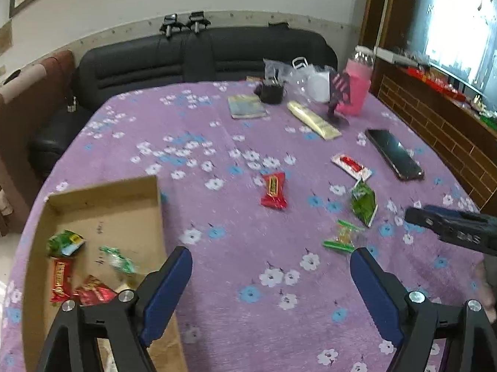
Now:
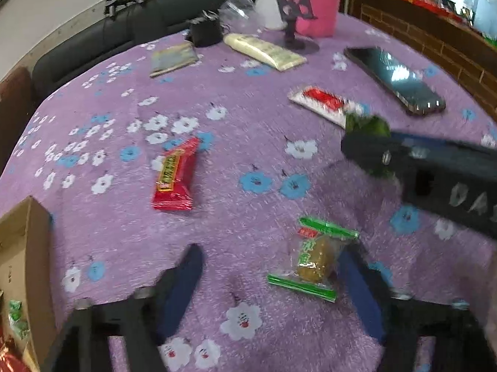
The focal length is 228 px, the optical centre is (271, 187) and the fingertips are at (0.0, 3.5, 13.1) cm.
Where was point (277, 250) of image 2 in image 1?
[327, 232]
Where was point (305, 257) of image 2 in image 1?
[342, 233]
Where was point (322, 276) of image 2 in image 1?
[349, 241]
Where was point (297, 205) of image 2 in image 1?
[336, 215]
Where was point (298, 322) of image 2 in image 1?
[336, 264]
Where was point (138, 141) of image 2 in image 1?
[240, 163]
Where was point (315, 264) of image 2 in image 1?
[346, 236]
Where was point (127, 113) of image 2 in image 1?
[223, 141]
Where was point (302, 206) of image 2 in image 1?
[338, 216]
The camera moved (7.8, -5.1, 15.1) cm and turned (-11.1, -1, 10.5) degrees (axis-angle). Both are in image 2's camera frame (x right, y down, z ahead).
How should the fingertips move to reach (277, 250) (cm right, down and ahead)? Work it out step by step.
Same point in image 1: (327, 232)
Lens distortion: small
Without the rotation = (327, 232) rotated by (11.1, 1, -10.5) degrees = (334, 176)
Parallax in y = 176 - 250 = -74 px
Pixels from centre = 176 - 187 = -11 px
Depth = (focal length * move down - pixels from centre * move ahead) / parallax = (228 * (-5.1) - (-11) * 15.1) / (-74) = (-1162.8 - (-166.1)) / (-74) = -996.7 / (-74) = 13.5 cm
Right of the camera ~ 0.4 cm
Down from the camera ~ 3.9 cm
Offset = (right, down, depth) - fingertips = (0.4, 3.9, 13.5) - (0.0, 3.5, 13.1) = (0.4, 0.4, 0.4) cm
Would the fingertips close on that exact spot? yes
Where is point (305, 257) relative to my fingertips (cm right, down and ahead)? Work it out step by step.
Same point in image 1: (342, 233)
Lens distortion: small
Without the rotation = (342, 233) rotated by (11.1, 1, -10.5) degrees = (348, 175)
Parallax in y = 175 - 257 = -82 px
Pixels from centre = 175 - 187 = -12 px
Depth = (focal length * move down - pixels from centre * move ahead) / parallax = (228 * (-5.1) - (-12) * 15.1) / (-82) = (-1162.8 - (-181.2)) / (-82) = -981.6 / (-82) = 12.0 cm
Right of the camera ~ 1.9 cm
Down from the camera ~ 3.8 cm
Offset = (right, down, depth) - fingertips = (1.9, 3.8, 12.0) - (0.0, 3.5, 13.1) = (1.9, 0.3, -1.1) cm
Would the fingertips close on that exact spot? yes
